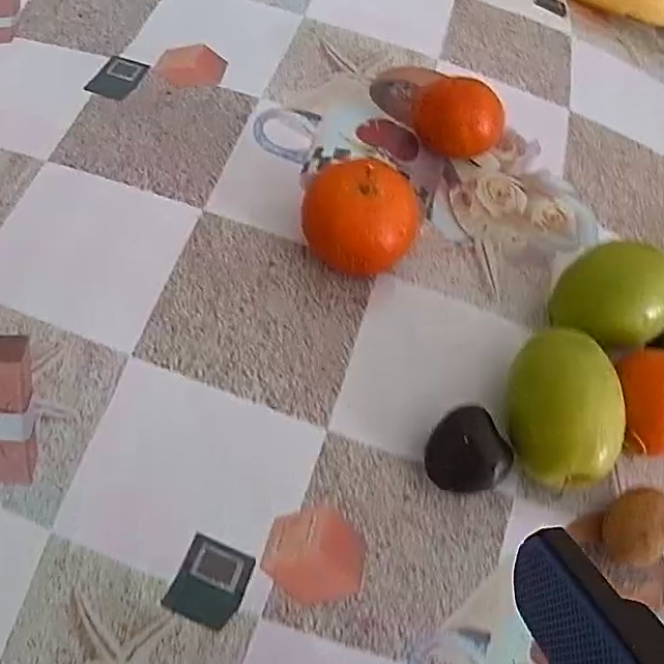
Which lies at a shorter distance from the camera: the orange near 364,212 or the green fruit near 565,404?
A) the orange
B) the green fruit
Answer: B
